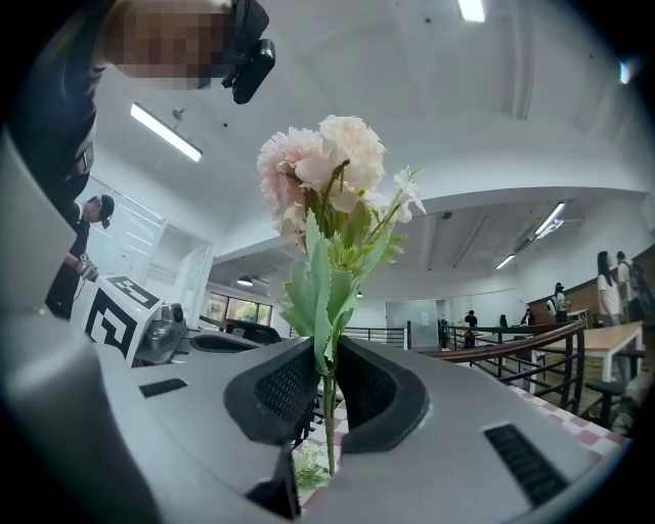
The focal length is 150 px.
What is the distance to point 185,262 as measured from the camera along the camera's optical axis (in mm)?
3023

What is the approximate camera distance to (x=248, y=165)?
2.748 meters

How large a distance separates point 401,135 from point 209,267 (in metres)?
4.389

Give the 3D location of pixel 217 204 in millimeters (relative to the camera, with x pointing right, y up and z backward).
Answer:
(-2741, 1429, -3273)

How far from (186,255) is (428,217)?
6275 mm

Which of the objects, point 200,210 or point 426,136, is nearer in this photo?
point 426,136

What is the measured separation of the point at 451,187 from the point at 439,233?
3.573m

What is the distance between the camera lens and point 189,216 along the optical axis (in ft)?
8.831

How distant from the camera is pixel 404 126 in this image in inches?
71.87

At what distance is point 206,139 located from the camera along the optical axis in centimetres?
212.1

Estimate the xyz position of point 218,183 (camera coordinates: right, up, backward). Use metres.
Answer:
(-2.656, 1.899, -3.099)

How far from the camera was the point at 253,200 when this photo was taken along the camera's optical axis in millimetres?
3270

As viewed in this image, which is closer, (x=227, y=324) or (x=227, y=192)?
(x=227, y=324)

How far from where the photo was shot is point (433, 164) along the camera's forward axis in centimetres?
142.3

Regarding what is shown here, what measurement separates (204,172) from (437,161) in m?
4.420

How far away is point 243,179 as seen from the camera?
3054 millimetres

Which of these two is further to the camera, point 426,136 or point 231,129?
point 231,129
